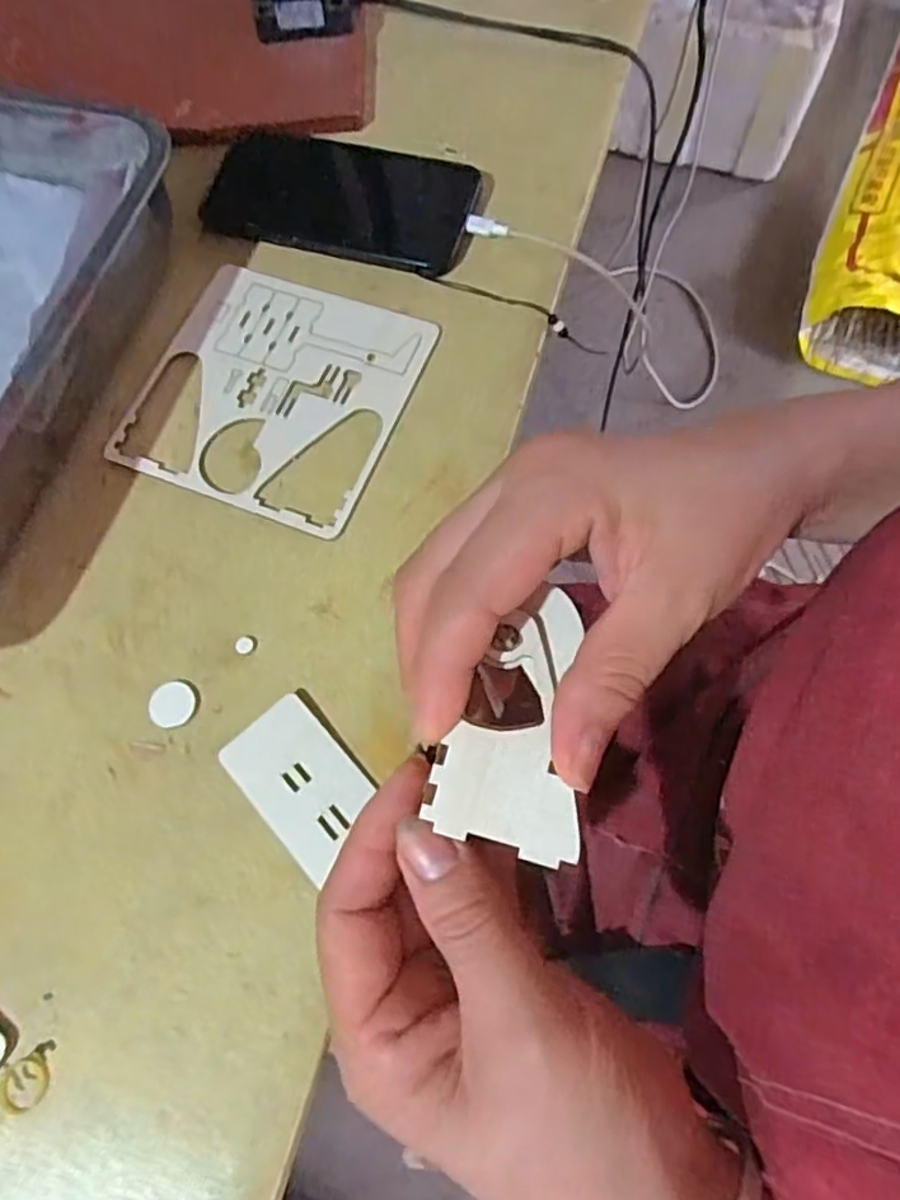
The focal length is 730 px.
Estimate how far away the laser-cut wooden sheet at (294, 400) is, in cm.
40.7
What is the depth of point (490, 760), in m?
0.222
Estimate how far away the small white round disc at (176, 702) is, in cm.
35.0
